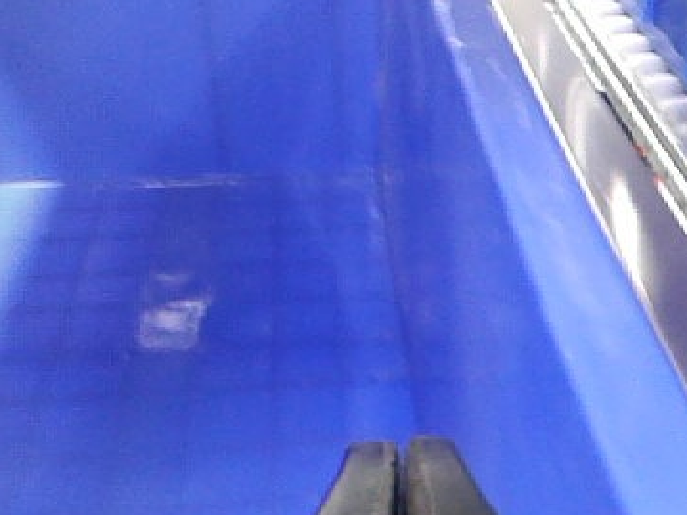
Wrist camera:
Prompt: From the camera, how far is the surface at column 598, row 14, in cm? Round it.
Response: 77

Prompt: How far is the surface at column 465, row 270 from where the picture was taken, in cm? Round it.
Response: 27

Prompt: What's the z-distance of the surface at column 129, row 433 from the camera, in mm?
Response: 383

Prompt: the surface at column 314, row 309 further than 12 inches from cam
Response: Yes.

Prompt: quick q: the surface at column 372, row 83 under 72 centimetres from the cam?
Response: Yes.

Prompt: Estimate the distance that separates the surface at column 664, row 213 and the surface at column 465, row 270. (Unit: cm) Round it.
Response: 23

